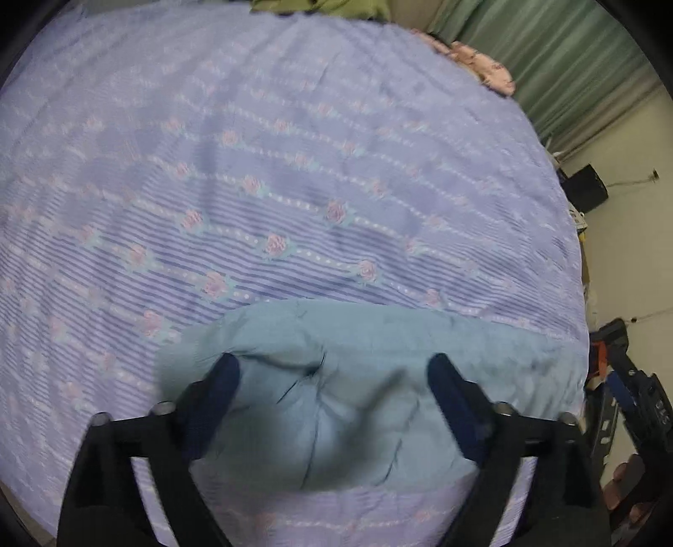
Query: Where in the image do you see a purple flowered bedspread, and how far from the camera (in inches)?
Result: (294, 168), 9 inches
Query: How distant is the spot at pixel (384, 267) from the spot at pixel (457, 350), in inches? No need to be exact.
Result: 4 inches
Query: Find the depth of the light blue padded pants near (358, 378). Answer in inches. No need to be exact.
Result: 7 inches
